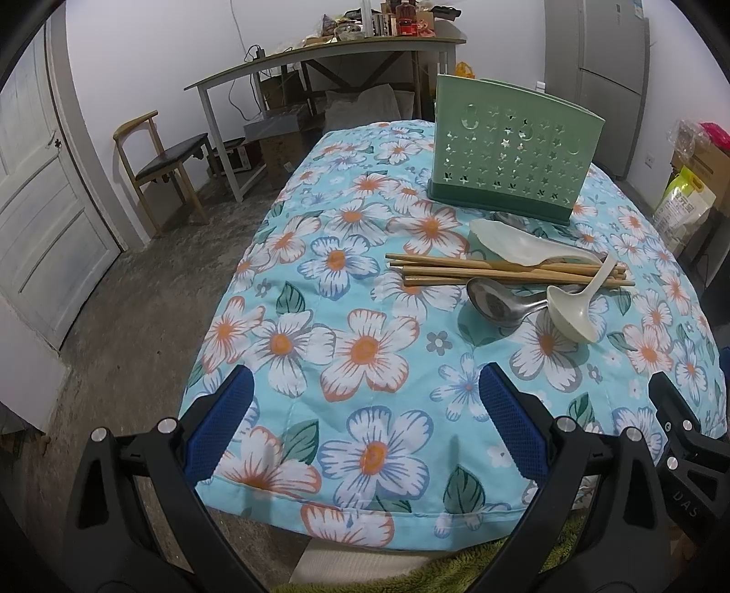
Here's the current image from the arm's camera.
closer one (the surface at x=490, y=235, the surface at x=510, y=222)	surface at x=490, y=235
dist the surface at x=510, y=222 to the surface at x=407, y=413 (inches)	8.8
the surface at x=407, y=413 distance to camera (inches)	6.0
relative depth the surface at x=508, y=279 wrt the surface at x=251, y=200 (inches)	-46.3
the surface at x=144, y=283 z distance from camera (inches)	41.1
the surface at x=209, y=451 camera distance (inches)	2.7
